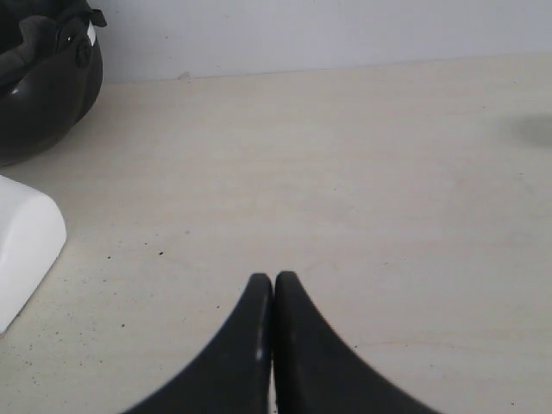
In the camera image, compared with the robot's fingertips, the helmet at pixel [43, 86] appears higher.
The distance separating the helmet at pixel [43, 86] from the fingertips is 0.411 m.
